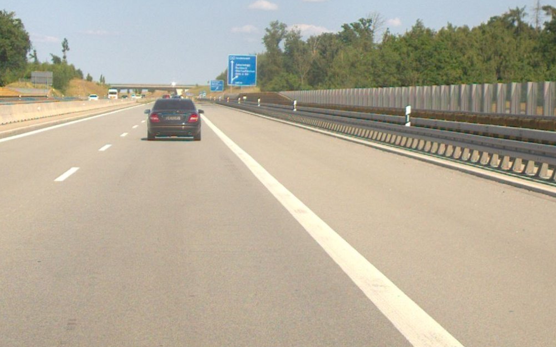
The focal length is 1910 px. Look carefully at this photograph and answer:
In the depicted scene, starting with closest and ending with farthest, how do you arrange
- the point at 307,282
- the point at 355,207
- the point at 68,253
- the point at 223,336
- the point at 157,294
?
the point at 223,336 < the point at 157,294 < the point at 307,282 < the point at 68,253 < the point at 355,207

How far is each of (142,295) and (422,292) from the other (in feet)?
7.14

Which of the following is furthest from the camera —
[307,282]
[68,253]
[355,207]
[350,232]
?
[355,207]

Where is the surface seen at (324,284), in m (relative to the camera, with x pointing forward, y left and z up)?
(15.32, -0.37, -0.89)

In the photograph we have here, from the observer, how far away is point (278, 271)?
16531 mm

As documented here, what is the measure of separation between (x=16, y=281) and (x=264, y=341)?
13.1 ft

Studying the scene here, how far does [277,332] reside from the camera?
40.6ft

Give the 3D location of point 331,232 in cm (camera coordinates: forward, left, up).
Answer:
(2092, -59, -64)

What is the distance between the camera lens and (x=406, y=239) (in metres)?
19.8

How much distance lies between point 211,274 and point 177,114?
43.7 metres

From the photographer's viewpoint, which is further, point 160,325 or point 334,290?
point 334,290

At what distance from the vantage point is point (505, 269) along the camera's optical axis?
54.3ft

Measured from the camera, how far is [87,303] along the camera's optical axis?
1387cm

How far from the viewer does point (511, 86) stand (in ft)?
158

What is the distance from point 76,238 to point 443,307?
6.94 metres

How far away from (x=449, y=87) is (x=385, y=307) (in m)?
44.8

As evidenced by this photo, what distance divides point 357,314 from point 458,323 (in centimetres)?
80

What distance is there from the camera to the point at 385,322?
42.4ft

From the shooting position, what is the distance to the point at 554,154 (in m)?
33.0

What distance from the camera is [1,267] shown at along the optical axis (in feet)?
54.5

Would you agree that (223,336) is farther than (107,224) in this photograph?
No

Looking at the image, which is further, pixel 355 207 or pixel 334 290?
pixel 355 207

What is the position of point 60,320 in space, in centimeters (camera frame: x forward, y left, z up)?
(1288, 147, -99)
